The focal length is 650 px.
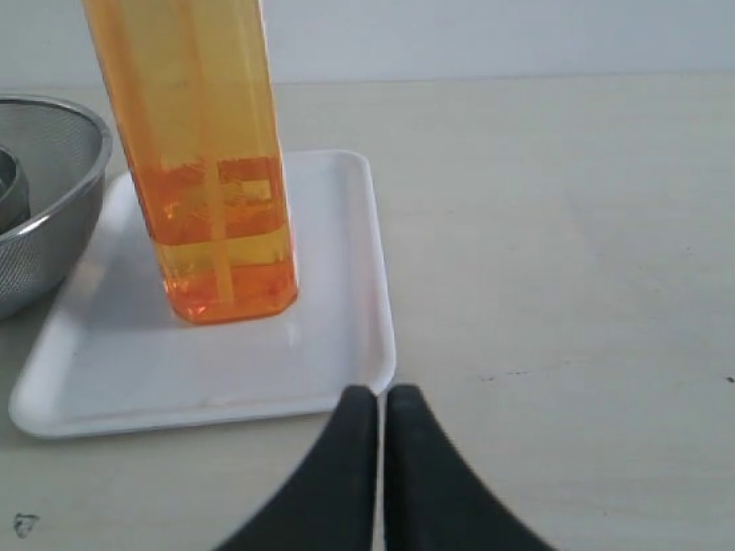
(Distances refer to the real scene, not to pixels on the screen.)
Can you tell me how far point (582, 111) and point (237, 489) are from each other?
0.452 meters

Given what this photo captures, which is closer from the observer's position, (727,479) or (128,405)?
(727,479)

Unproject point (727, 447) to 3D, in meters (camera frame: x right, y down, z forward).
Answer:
(0.166, 0.080, 0.303)

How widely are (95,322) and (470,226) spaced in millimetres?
248

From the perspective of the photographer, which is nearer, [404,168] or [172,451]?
[172,451]

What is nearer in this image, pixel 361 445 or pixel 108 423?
pixel 361 445

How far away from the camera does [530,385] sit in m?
0.339

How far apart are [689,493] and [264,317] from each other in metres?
0.235

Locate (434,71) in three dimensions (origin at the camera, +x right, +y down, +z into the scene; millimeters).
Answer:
(68, -206, 654)

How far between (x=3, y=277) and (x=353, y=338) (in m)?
0.189

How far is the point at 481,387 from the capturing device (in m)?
0.340

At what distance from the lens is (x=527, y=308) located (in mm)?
385

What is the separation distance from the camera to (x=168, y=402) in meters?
0.345

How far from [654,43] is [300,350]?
48.0 centimetres

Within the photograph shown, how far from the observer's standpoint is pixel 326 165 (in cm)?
53.4

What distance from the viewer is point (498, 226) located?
452 millimetres

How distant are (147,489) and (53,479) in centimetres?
4.5

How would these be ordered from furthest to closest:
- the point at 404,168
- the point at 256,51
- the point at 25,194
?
1. the point at 404,168
2. the point at 25,194
3. the point at 256,51

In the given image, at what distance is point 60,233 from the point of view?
1.241 feet

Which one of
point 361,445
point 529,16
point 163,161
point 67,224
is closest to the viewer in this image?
point 361,445

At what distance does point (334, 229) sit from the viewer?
461 millimetres

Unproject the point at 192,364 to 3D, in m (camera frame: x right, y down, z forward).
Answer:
(-0.096, 0.048, 0.365)

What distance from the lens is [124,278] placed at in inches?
17.03
